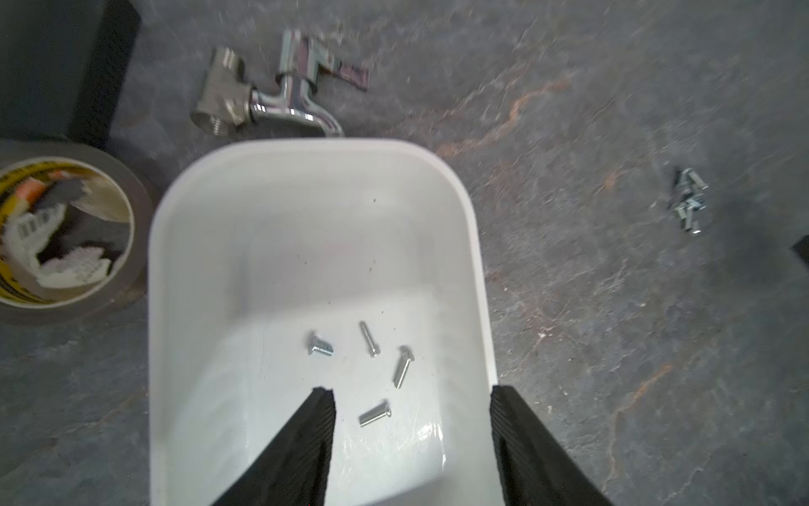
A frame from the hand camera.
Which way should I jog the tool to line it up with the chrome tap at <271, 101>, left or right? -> left
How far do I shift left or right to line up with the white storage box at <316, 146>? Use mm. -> left 49 mm
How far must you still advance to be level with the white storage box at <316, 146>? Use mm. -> 95 mm
